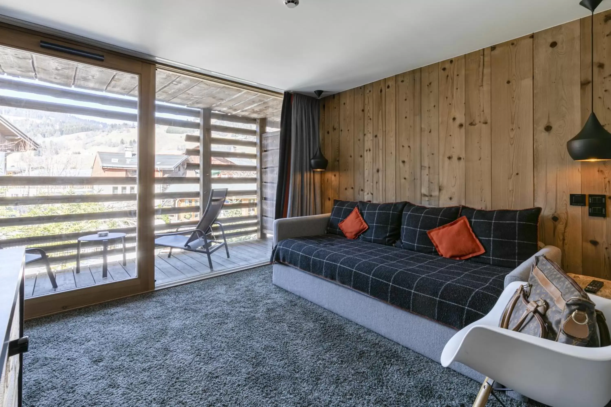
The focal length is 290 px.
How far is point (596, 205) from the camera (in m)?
2.102
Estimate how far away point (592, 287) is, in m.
1.694
